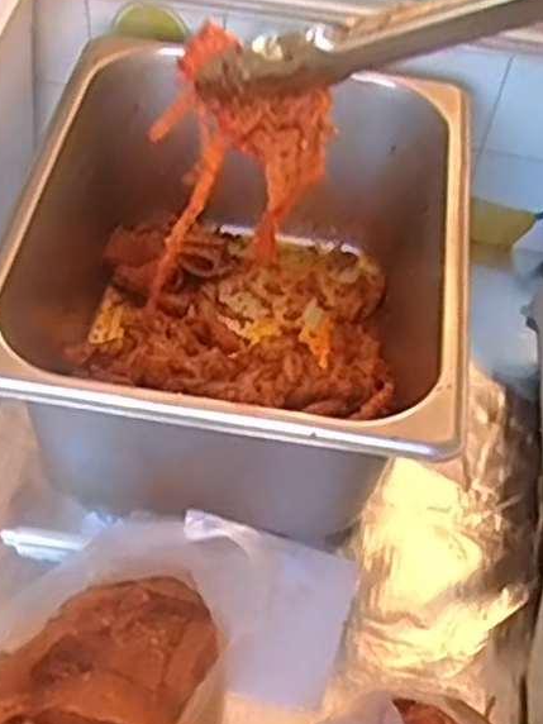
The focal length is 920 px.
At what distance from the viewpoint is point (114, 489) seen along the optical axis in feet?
1.820

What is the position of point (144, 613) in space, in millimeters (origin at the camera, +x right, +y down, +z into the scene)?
(-69, 137, 486)

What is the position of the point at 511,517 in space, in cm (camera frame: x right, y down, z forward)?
(15.8, 10.3, 60.5)

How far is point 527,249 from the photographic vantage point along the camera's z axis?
30.62 inches

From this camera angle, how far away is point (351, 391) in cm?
57.9

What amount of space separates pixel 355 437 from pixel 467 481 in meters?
0.196

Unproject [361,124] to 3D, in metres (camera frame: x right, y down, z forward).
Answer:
(0.062, -0.165, 0.674)

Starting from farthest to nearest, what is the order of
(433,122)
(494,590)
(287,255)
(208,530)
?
1. (287,255)
2. (433,122)
3. (494,590)
4. (208,530)

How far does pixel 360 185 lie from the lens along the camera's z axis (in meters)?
0.709

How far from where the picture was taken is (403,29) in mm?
410

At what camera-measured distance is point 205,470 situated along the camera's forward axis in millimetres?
557

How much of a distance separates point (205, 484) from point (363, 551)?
112 millimetres

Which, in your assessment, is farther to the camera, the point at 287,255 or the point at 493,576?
the point at 287,255

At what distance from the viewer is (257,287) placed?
722 millimetres

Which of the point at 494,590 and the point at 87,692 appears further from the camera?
the point at 494,590

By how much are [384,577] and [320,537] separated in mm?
48

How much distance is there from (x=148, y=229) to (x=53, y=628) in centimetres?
34.4

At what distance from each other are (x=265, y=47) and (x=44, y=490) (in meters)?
0.302

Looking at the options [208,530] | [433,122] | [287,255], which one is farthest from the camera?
[287,255]

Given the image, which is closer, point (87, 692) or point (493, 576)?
point (87, 692)

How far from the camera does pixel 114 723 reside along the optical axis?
17.31 inches

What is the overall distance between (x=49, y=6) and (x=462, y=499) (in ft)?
1.474

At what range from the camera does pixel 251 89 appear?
1.463 ft
